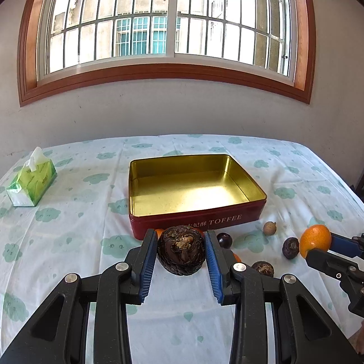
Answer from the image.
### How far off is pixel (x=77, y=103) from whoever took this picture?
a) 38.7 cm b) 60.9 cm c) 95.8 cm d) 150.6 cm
b) 60.9 cm

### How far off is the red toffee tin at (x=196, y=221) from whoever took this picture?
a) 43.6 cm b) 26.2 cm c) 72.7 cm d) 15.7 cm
b) 26.2 cm

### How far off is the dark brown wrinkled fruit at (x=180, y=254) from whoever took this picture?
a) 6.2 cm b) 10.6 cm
b) 10.6 cm

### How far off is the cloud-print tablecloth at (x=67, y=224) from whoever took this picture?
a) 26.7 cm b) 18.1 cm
a) 26.7 cm

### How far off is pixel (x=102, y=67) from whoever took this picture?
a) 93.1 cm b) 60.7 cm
b) 60.7 cm

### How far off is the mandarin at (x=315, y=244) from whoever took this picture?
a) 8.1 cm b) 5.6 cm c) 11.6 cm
c) 11.6 cm

